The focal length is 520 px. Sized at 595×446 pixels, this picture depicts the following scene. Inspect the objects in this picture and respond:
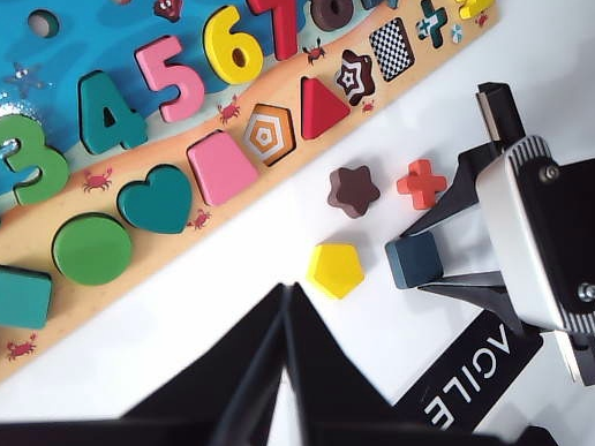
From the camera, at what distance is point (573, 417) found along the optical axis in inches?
18.07

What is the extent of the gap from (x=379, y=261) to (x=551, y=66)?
245 mm

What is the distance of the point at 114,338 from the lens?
27.5 cm

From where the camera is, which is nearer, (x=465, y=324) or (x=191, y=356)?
(x=191, y=356)

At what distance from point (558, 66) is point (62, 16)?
1.279 ft

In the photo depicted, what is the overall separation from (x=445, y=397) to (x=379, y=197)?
16.8 centimetres

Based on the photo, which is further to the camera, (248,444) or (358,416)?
(248,444)

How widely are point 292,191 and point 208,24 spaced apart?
4.20 inches

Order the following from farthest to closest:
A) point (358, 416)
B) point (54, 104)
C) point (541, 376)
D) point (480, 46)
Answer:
point (541, 376) > point (480, 46) > point (54, 104) > point (358, 416)

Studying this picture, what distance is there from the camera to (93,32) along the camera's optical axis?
0.820 feet

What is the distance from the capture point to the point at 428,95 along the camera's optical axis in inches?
14.92

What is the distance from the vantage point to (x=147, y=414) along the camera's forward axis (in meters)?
0.084

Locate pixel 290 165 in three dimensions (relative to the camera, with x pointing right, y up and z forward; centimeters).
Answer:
(-0.5, 3.5, 32.0)

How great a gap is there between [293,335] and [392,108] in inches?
11.18

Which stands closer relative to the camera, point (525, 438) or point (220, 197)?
point (220, 197)

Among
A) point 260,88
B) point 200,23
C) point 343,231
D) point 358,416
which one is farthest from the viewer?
point 343,231

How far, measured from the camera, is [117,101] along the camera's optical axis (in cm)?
25.2

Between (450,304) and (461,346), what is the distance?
0.216 feet

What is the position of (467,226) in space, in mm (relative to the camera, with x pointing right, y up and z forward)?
(126, -3, 383)

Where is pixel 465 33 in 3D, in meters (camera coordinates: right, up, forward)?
(0.128, 0.144, 0.394)

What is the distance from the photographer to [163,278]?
0.287 m

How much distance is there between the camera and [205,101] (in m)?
0.284

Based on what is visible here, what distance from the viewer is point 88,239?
255 mm
